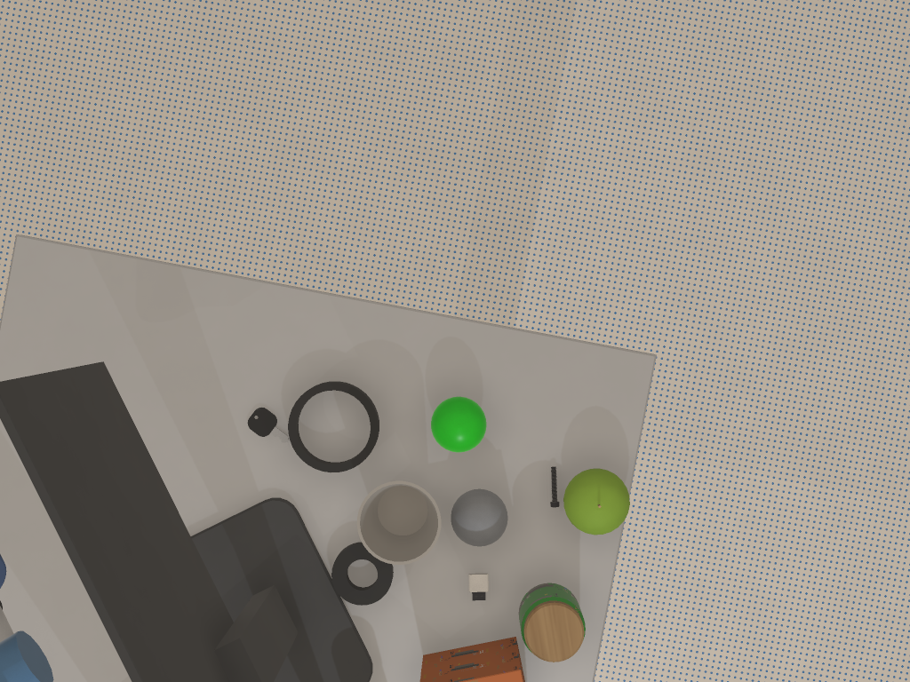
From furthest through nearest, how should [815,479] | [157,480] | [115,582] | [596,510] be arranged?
[815,479] → [596,510] → [157,480] → [115,582]

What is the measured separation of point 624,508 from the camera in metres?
1.721

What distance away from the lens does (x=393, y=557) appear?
1691mm

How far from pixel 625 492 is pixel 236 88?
44.98 inches

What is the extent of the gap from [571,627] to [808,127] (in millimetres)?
1182

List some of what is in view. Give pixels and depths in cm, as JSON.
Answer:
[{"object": "plug", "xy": [478, 585], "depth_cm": 176.8}]

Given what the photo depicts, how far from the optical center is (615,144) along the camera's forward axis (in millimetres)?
2599

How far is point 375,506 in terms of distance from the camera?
69.05 inches

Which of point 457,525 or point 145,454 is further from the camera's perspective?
point 457,525

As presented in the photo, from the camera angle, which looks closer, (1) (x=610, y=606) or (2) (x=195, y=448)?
(2) (x=195, y=448)

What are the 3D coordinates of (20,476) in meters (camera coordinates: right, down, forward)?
(-0.449, 0.140, 1.776)

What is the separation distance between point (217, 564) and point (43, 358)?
27.8 centimetres

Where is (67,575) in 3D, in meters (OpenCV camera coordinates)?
(-0.402, 0.244, 1.779)

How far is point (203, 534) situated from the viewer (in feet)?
5.794

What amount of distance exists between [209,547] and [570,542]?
1.220 feet

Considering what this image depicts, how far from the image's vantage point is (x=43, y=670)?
4.616ft

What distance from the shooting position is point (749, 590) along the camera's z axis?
2.618 m

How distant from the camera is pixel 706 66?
2.595 meters
